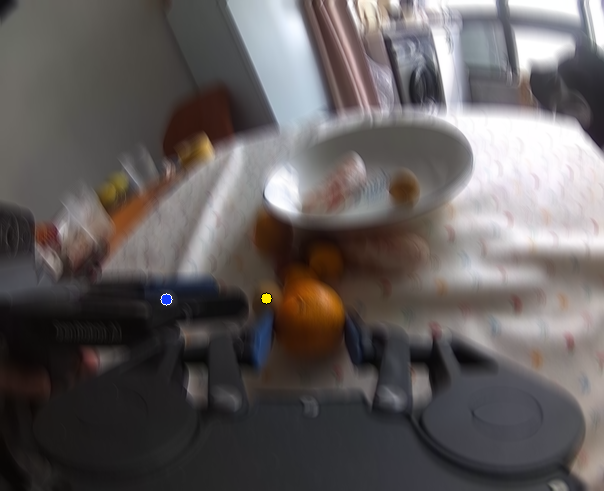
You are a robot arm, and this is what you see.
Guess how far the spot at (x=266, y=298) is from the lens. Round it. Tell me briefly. Its depth is about 19 cm.
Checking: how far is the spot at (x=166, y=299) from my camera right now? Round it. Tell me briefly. Estimated at 13 cm.
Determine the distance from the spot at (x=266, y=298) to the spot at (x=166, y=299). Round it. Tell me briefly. The distance is about 7 cm.
